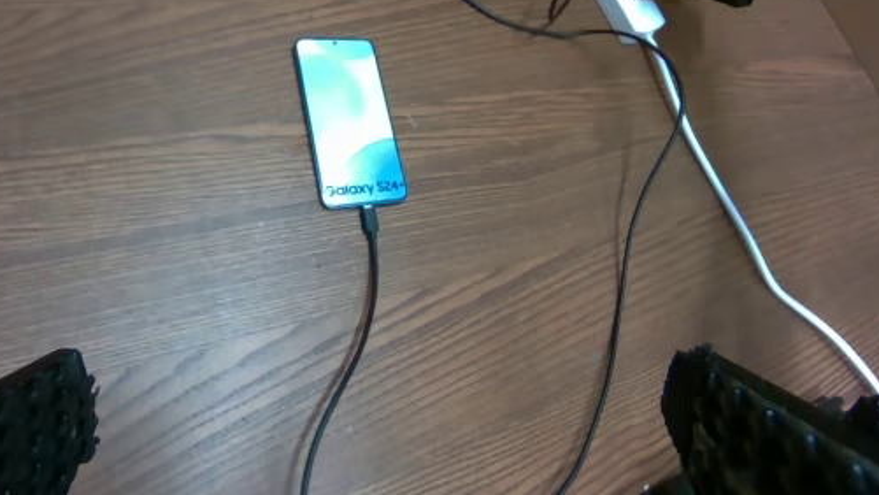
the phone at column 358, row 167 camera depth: 476 mm.
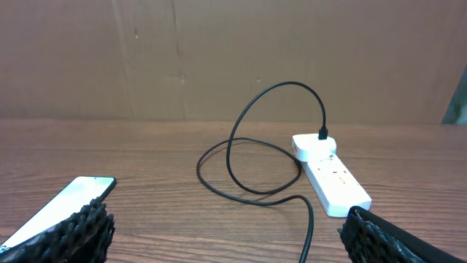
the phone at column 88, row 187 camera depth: 385 mm.
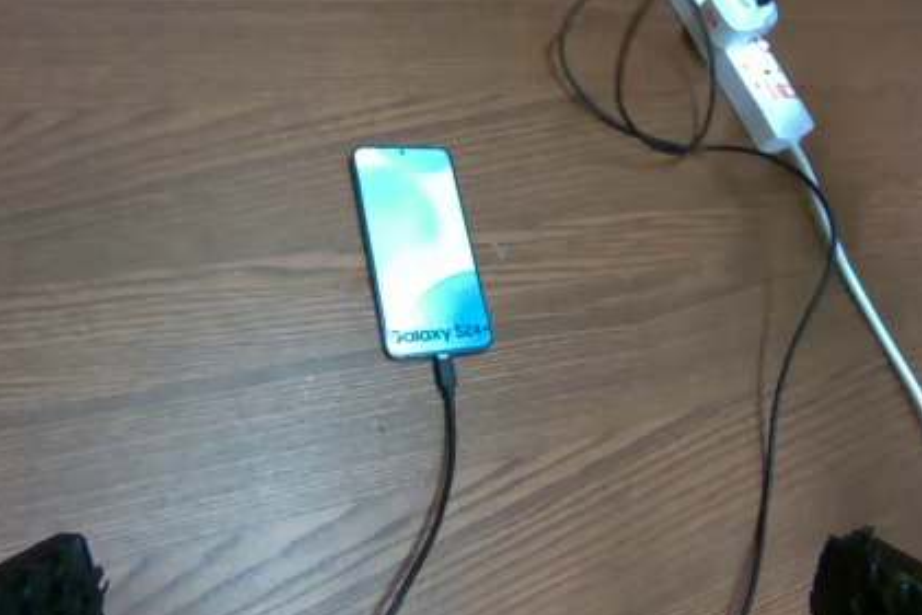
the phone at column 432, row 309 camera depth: 476 mm.
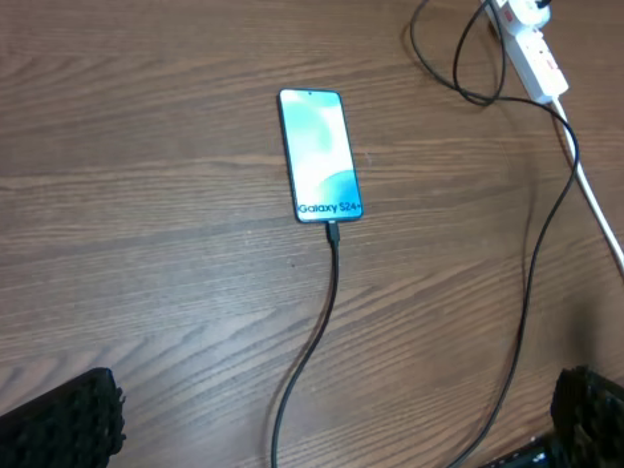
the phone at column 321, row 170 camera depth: 470 mm.
